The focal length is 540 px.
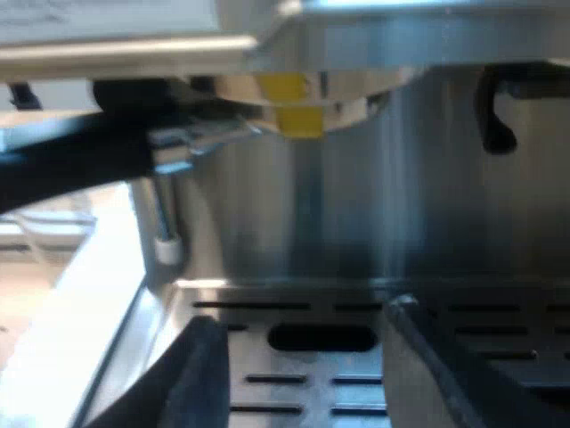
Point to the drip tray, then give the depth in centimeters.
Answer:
[356,308], 29.7 centimeters

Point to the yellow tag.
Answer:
(294, 111)

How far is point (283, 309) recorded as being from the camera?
0.979ft

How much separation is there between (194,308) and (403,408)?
0.211 meters

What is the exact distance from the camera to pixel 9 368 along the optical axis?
28.6 cm

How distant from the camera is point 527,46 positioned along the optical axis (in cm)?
12.3

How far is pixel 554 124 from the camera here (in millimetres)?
251

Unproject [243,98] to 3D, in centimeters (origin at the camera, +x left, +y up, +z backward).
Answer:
(1.4, 3.6, -15.5)

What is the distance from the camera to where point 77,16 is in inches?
4.91

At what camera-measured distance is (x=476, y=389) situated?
80 millimetres

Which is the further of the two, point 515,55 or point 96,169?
point 96,169

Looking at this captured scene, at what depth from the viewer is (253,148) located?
26.7 centimetres

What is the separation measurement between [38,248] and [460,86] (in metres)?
0.288

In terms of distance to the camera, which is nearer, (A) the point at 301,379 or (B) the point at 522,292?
(A) the point at 301,379

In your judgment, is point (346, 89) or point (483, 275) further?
point (483, 275)

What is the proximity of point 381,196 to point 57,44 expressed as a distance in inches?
7.20

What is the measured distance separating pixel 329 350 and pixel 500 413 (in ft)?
0.674

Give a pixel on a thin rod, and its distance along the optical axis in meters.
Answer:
[163,224], 0.289 meters

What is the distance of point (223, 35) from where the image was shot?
125 mm

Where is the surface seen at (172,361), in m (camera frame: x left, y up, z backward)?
(0.021, -0.024, -0.095)
